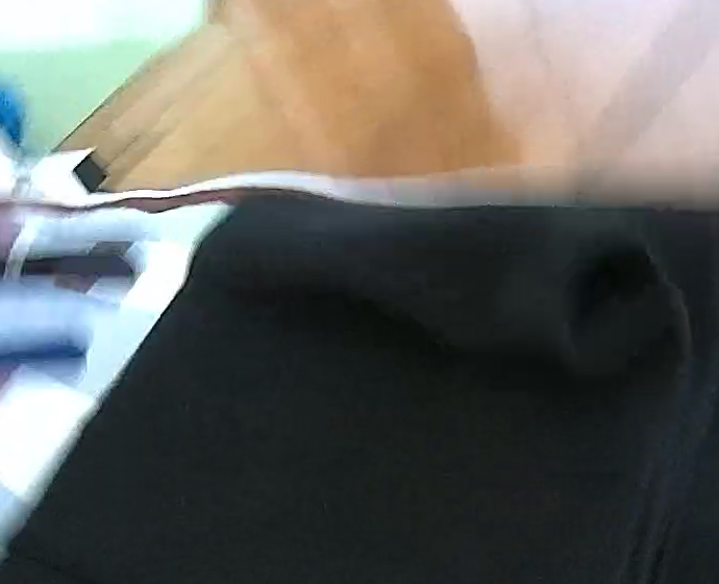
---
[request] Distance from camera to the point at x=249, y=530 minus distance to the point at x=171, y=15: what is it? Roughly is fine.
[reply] Roughly -91 cm.
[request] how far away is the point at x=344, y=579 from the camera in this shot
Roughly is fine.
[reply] Roughly 21 cm.
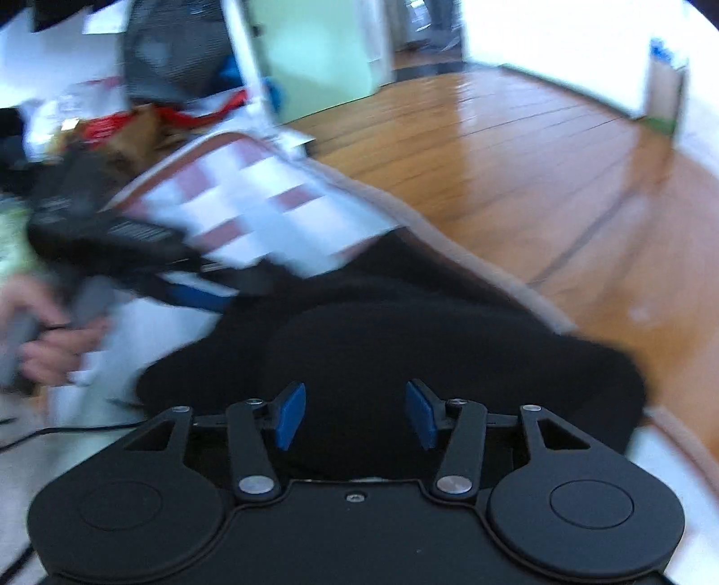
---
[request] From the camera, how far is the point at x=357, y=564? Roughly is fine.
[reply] Roughly 4 cm.
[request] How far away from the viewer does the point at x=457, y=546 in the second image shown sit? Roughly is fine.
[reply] Roughly 4 cm.
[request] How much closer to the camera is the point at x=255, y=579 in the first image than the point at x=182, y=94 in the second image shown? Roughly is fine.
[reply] 37 cm.
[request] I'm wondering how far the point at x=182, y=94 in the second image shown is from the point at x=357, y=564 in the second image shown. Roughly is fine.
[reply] Roughly 87 cm.
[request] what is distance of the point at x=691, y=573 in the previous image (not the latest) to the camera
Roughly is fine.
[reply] Roughly 18 cm.
